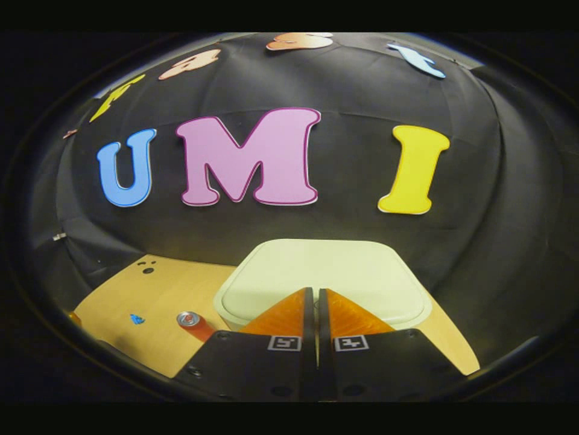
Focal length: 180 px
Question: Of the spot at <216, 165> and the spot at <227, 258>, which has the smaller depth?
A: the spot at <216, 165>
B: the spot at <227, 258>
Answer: A

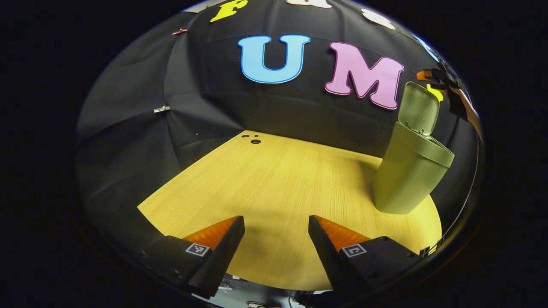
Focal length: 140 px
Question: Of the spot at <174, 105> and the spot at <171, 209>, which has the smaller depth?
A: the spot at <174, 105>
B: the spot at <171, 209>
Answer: B

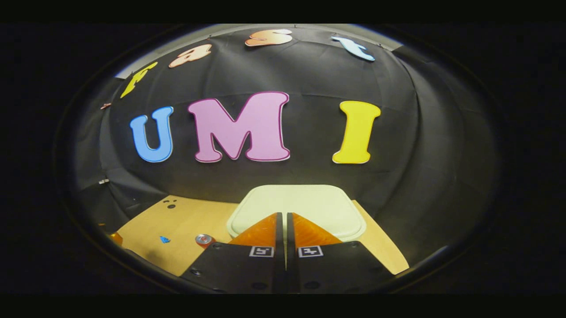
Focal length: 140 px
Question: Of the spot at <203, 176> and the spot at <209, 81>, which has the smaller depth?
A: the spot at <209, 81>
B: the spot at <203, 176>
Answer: A

